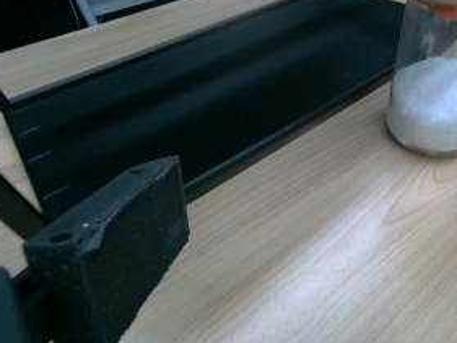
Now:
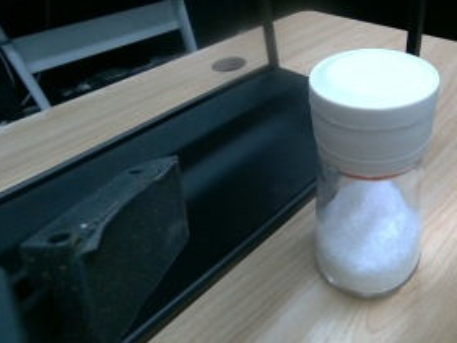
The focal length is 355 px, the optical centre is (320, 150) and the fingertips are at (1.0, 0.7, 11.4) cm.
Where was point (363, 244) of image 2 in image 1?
[438, 100]
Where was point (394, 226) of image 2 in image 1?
out of view
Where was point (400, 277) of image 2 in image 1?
out of view
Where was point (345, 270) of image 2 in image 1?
[419, 122]
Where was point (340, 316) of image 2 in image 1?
[408, 169]
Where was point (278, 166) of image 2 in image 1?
[348, 59]
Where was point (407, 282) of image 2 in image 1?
out of view
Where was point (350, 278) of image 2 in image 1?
[422, 131]
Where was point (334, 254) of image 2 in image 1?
[409, 108]
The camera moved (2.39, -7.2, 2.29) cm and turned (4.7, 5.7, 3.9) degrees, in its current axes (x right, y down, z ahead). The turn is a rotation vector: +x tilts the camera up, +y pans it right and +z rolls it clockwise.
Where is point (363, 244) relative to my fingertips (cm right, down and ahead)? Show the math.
Same point in image 1: (438, 100)
Lens distortion: small
With the camera's turn undone = (438, 100) rotated by (-4.7, -5.7, -3.9) degrees = (397, 124)
Shift in y = 124 - 244 = -120 px
Pixels from centre = 124 - 150 = -26 px
Depth = (focal length · move down - pixels from centre · move ahead) / shift = (355 · (-7.2) - (-26) · 2.29) / (-120) = (-2556 - (-59.54)) / (-120) = -2496.46 / (-120) = 20.8 cm
Right of the camera = (x - centre x) · depth / focal length = (363 - 320) · 20.8 / 355 = 2.5 cm
Down from the camera = (y - centre y) · depth / focal length = (244 - 150) · 20.8 / 355 = 5.5 cm
Offset = (right, down, depth) - fingertips = (2.5, 5.5, 20.8) - (1.0, 0.7, 11.4) = (1.5, 4.8, 9.4) cm
Between the fingers? no
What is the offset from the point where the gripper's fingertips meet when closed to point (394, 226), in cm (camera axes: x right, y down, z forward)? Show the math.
Same point in image 1: out of view, so can't triangulate
Depth ≈ 20.2 cm
Right of the camera = (x - centre x) · depth / focal length = (394 - 320) · 20.2 / 355 = 4.2 cm
Down from the camera = (y - centre y) · depth / focal length = (226 - 150) · 20.2 / 355 = 4.3 cm
Offset = (right, down, depth) - fingertips = (4.2, 4.3, 20.2) - (1.0, 0.7, 11.4) = (3.2, 3.6, 8.8) cm
Between the fingers? no
